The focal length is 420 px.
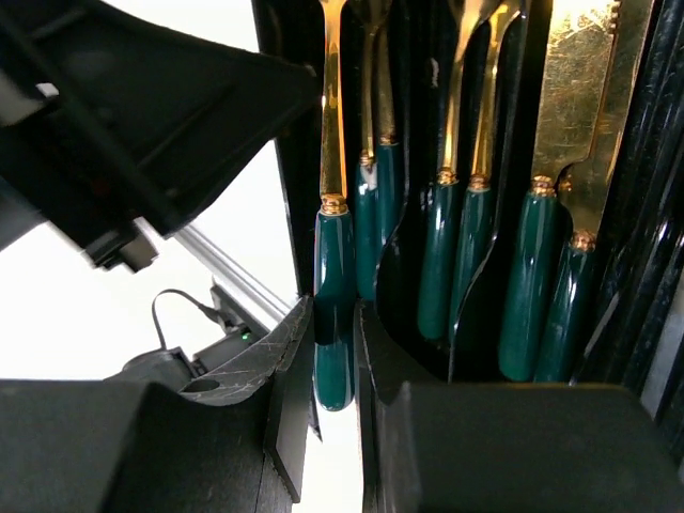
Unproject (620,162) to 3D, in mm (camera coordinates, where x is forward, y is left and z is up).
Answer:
(120, -78, 26)

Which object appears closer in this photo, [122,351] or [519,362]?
[519,362]

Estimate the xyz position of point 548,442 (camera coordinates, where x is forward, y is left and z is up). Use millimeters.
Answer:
(31, -15, -14)

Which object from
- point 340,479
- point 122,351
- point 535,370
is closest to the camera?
point 535,370

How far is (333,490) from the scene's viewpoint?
448mm

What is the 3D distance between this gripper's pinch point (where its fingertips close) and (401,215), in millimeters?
57

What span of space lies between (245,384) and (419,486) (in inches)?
1.97

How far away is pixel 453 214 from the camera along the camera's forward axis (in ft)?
0.552

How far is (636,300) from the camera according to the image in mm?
129

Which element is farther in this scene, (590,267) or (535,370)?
(535,370)

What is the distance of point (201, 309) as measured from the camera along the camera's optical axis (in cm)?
59.1

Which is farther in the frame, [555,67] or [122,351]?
[122,351]

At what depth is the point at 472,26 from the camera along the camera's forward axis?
0.441 feet

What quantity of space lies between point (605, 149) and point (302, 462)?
0.406 ft

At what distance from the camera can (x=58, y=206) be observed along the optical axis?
110 mm

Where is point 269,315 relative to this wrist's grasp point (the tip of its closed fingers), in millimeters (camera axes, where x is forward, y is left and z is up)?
(261, 74, -42)

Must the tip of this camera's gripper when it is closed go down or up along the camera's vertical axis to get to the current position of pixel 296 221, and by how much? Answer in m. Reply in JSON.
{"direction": "up", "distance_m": 0.034}

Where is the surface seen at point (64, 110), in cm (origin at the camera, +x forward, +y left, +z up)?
(11.2, 7.7, 3.8)

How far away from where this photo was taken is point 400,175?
179 mm

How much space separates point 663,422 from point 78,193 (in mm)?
194

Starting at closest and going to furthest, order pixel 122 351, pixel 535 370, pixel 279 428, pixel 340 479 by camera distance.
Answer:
pixel 279 428 → pixel 535 370 → pixel 340 479 → pixel 122 351

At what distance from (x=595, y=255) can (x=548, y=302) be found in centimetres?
2.7

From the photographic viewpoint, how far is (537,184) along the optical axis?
136mm

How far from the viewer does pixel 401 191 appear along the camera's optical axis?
182 millimetres

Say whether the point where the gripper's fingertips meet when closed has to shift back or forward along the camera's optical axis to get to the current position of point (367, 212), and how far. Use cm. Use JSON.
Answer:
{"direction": "forward", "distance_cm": 4.1}

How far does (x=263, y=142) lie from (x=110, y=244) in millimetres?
68

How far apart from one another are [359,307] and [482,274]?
58 millimetres
